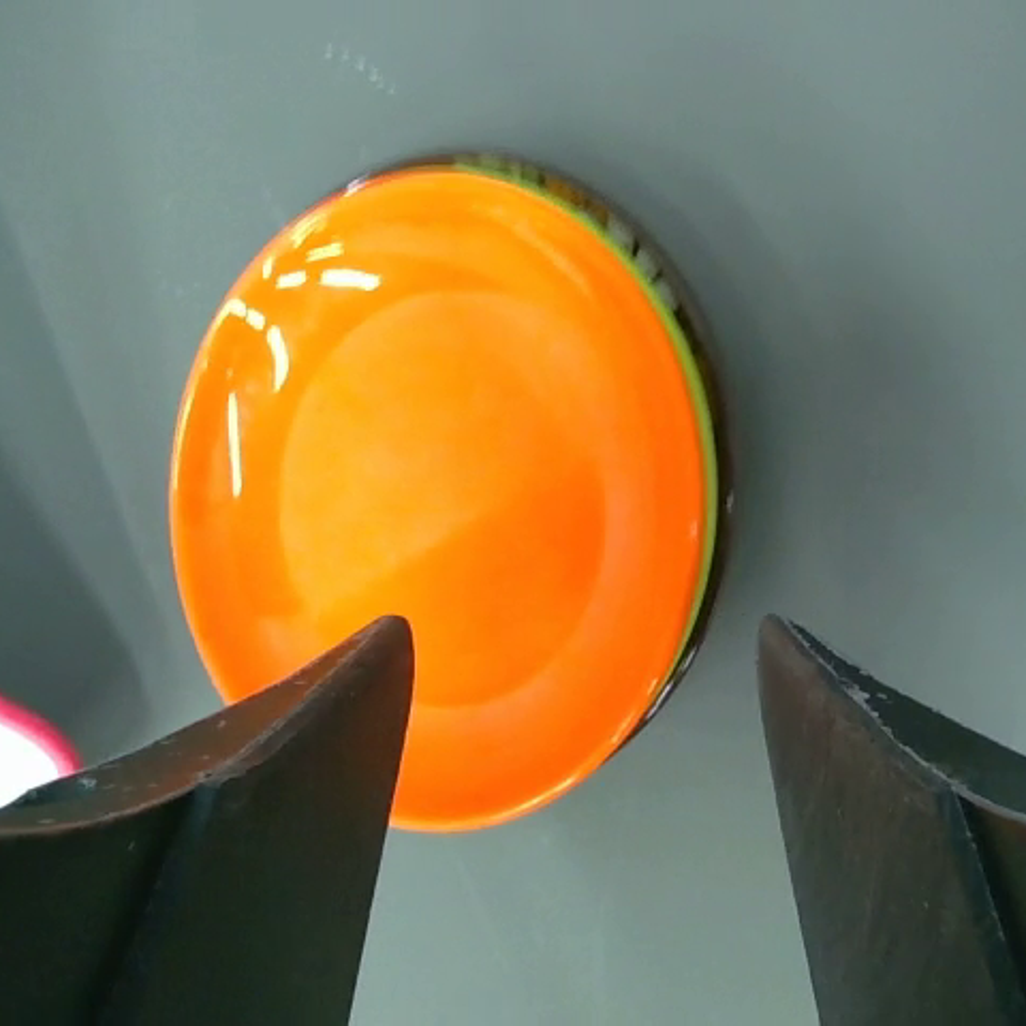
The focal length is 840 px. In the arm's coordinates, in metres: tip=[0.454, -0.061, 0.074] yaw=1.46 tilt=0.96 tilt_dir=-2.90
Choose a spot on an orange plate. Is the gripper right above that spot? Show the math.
Orange plate: pixel (437, 422)
Going straight down, the gripper lands at: (649, 616)
Error right in the picture: about -0.058 m
Error up in the picture: about 0.044 m
Picture right, in the arm's axes = (cos(yaw), sin(yaw)) = (cos(1.46), sin(1.46)) = (0.111, 0.994)
Picture up, in the arm's axes = (-sin(yaw), cos(yaw)) = (-0.994, 0.111)
Move = error right * picture right + error up * picture up = -0.058 * (0.111, 0.994) + 0.044 * (-0.994, 0.111) = (-0.050, -0.053) m
New position = tip + move = (0.454, -0.061) + (-0.050, -0.053) = (0.404, -0.114) m
Distance to move = sqrt((-0.050)^2 + (-0.053)^2) = 0.073 m
Lined up (within 0.02 m)? 0.073 >= 0.02, so no
